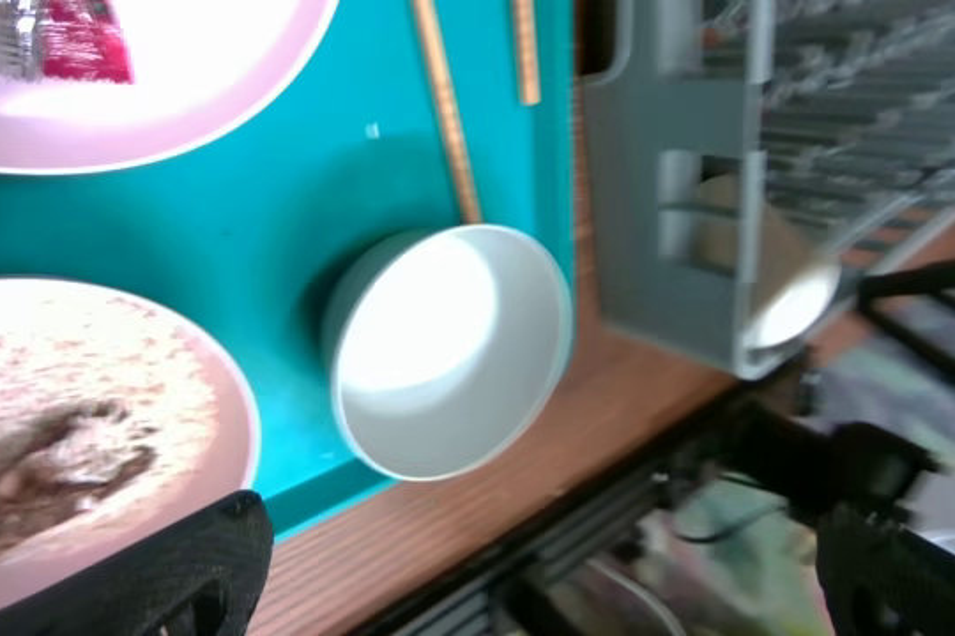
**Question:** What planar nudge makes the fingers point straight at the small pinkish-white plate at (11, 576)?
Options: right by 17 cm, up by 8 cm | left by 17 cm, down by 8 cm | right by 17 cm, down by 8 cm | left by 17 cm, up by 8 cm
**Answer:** left by 17 cm, down by 8 cm

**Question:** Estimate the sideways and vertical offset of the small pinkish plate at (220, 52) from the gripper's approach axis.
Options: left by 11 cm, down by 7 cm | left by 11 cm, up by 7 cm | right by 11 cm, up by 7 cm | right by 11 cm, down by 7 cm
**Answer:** left by 11 cm, up by 7 cm

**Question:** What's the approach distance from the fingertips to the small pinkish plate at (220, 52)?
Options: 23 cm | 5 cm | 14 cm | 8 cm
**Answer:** 14 cm

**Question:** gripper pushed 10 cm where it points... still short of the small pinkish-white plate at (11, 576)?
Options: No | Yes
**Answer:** No

